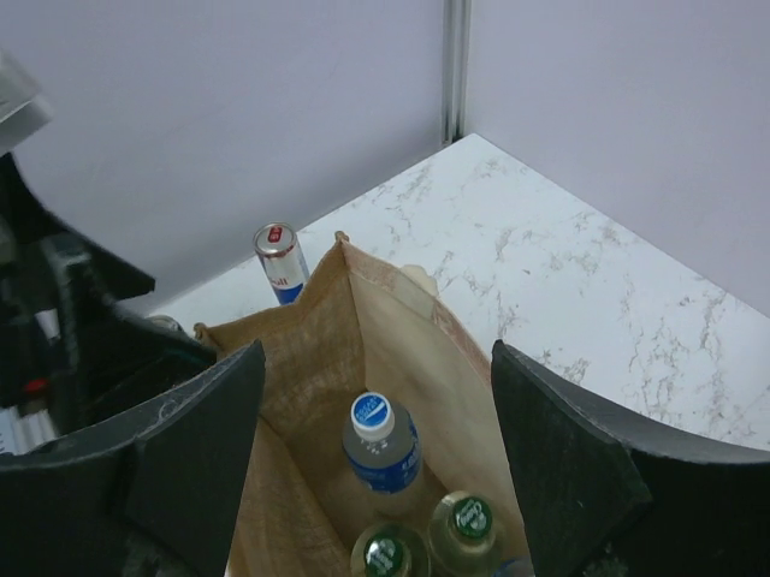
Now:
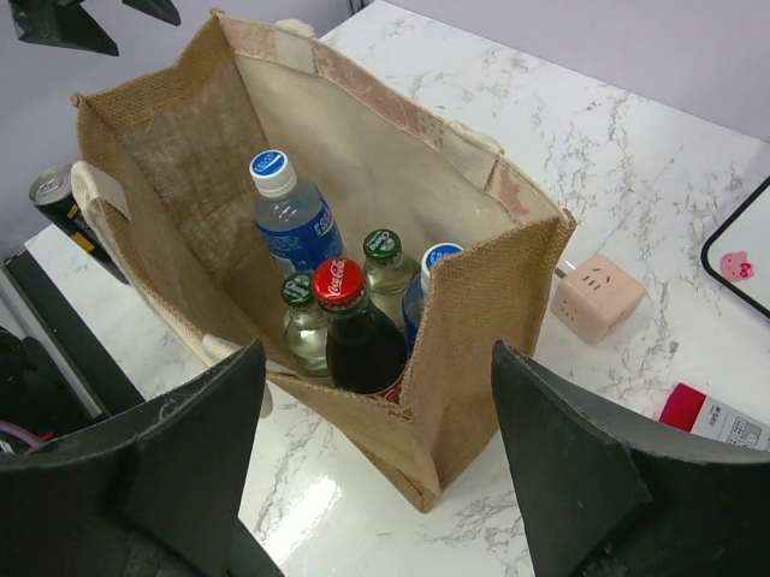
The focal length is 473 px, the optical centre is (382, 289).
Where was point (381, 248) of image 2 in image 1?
[472, 525]
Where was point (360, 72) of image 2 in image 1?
[482, 355]
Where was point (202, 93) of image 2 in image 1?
[313, 311]
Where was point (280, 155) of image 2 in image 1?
[384, 403]
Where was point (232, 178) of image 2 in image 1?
[319, 360]
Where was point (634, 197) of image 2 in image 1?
[724, 425]
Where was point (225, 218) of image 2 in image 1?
[303, 388]
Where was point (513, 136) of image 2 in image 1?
[598, 321]
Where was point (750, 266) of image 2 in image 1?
out of view
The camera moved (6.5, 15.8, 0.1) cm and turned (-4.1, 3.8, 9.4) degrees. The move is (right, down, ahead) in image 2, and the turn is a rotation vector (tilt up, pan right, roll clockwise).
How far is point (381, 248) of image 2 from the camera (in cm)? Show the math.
In image 1: (472, 525)
Lens distortion: small
Without the rotation = (472, 525) rotated by (4.1, -3.8, -9.4) degrees = (471, 467)
Disparity in y = 467 - 248 = 219 px
Pixels from centre = 467 - 289 = 178 px
Depth = (focal length * move down - pixels from centre * move ahead) / disparity = (473 * 15.8 - 178 * 0.1) / 219 = (7473.4 - 17.8) / 219 = 7455.6 / 219 = 34.0 cm
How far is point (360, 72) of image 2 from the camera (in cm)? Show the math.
In image 1: (482, 355)
Lens distortion: small
Without the rotation = (482, 355) rotated by (4.1, -3.8, -9.4) degrees = (456, 306)
Disparity in y = 306 - 72 = 234 px
Pixels from centre = 306 - 289 = 17 px
Depth = (focal length * move down - pixels from centre * move ahead) / disparity = (473 * 15.8 - 17 * 0.1) / 234 = (7473.4 - 1.7) / 234 = 7471.7 / 234 = 31.9 cm
